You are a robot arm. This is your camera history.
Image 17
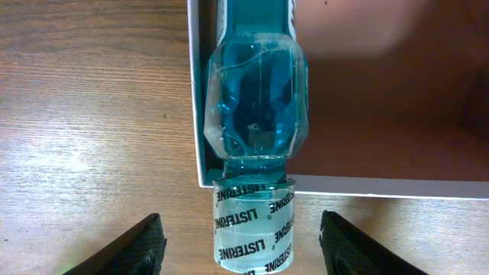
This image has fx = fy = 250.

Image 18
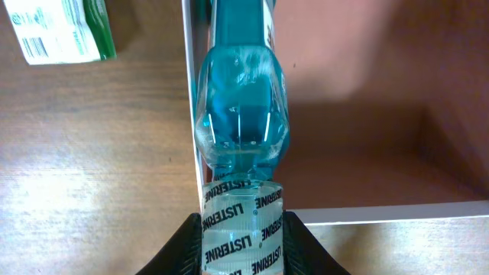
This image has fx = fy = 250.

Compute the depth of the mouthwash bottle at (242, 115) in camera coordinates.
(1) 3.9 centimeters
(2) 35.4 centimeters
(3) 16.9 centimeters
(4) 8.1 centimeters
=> (4) 8.1 centimeters
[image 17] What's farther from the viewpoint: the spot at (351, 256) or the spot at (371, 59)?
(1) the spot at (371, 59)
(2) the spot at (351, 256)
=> (1) the spot at (371, 59)
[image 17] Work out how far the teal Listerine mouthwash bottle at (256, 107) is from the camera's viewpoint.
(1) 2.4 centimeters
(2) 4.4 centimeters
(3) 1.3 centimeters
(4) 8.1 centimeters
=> (4) 8.1 centimeters
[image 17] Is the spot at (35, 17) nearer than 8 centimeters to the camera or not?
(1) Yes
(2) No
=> (2) No
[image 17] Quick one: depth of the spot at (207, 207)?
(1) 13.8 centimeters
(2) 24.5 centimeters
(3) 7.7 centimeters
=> (2) 24.5 centimeters
